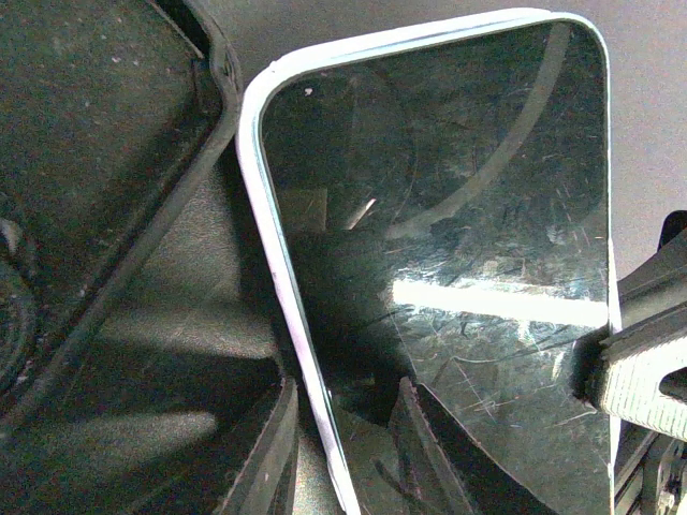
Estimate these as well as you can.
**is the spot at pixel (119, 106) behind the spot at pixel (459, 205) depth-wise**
No.

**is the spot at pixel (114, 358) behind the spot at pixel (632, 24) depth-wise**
No.

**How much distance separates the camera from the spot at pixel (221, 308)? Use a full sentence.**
From the look of it, the spot at pixel (221, 308) is 8.5cm from the camera.

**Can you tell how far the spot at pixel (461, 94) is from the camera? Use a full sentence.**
The spot at pixel (461, 94) has a depth from the camera of 8.3cm.

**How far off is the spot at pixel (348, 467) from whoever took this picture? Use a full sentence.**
The spot at pixel (348, 467) is at a depth of 9.5cm.

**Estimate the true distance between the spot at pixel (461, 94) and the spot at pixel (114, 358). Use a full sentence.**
The vector from the spot at pixel (461, 94) to the spot at pixel (114, 358) has a length of 8.1cm.

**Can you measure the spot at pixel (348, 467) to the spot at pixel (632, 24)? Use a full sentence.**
The distance separating the spot at pixel (348, 467) and the spot at pixel (632, 24) is roughly 21.0cm.

